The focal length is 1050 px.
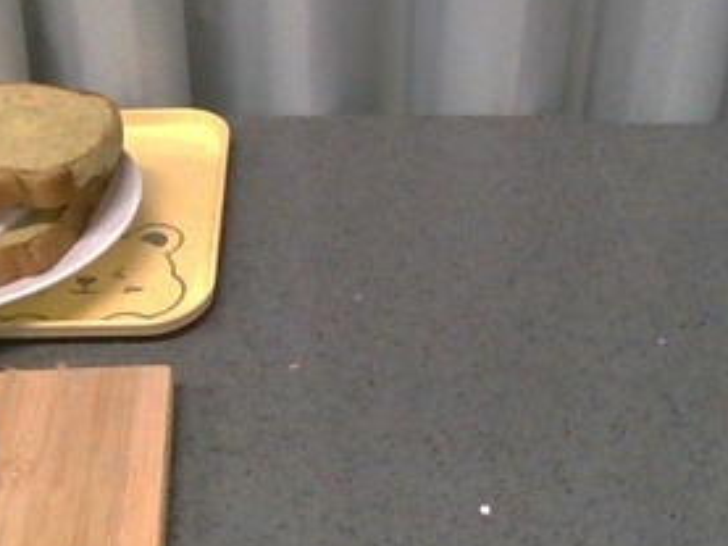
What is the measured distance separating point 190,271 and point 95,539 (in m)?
0.196

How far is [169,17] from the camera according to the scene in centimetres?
69.3

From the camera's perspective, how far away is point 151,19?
2.245 feet

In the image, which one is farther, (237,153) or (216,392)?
(237,153)

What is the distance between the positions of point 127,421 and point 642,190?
358 millimetres

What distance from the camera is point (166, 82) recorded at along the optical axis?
2.346 feet

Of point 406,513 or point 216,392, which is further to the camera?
point 216,392

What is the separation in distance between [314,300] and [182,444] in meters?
0.118

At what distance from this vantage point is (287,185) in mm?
655

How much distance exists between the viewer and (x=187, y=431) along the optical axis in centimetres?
47.4

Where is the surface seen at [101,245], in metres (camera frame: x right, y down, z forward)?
(-0.133, -0.014, 0.527)

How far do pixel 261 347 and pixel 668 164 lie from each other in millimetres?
315

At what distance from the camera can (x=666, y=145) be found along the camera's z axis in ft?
2.310

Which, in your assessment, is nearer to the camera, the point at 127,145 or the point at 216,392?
the point at 216,392

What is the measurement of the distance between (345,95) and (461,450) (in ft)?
1.131

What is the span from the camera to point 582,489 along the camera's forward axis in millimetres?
452

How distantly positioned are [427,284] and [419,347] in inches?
2.11

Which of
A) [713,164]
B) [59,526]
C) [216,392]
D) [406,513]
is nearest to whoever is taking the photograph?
[59,526]

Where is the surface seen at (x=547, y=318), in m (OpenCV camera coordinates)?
(0.093, 0.022, 0.542)

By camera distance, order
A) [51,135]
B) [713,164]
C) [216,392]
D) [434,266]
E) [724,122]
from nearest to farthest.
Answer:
[216,392] → [51,135] → [434,266] → [713,164] → [724,122]

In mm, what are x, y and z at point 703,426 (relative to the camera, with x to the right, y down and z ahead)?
(151, 68, 485)

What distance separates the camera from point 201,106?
29.81 inches

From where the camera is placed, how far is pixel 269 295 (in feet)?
1.824
